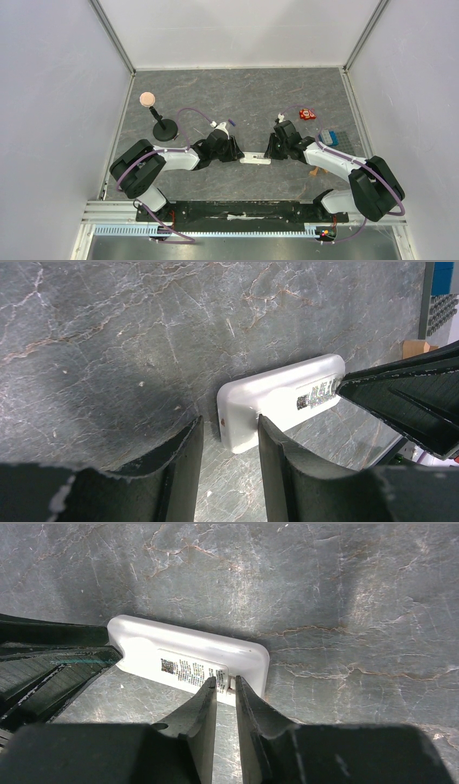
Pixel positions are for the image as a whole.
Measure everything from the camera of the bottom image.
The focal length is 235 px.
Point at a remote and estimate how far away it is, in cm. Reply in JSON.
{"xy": [189, 651], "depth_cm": 16.2}
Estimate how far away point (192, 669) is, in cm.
16.5
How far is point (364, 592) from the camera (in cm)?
12.5
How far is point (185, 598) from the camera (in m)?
0.169
